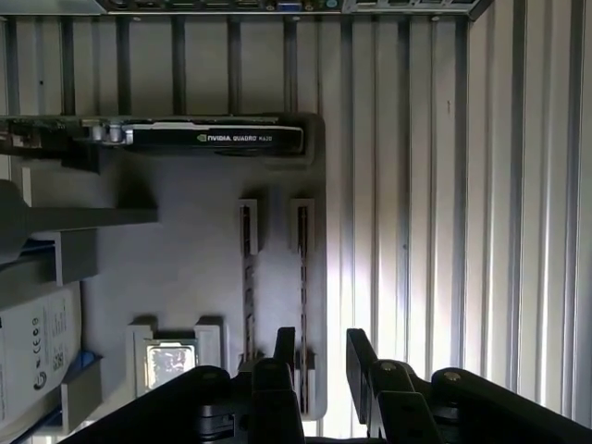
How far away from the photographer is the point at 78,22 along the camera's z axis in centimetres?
25.1

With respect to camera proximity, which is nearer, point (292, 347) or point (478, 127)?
point (292, 347)

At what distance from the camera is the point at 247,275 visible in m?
0.242

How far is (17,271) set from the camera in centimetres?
19.8

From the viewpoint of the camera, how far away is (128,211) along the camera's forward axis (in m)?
0.211

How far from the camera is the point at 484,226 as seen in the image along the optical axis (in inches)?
10.07

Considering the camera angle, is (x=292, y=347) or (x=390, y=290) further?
(x=390, y=290)

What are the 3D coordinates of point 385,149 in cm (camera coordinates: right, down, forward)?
(6.1, -5.3, 25.2)

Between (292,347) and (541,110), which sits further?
(541,110)

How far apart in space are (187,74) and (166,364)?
0.199 m

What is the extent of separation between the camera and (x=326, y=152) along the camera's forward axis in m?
0.252

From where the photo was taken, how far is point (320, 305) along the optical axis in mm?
256

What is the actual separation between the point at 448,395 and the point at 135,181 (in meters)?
0.227

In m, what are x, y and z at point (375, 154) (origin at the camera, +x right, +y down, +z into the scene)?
(0.054, -0.049, 0.253)

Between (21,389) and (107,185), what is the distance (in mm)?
131

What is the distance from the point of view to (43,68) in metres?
0.253

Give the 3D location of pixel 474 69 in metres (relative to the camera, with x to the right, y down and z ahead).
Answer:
(0.122, -0.108, 0.250)

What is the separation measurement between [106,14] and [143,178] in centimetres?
11.2

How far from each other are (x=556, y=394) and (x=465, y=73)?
0.788 feet

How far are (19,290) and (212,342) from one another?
114 millimetres

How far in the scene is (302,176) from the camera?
251 mm
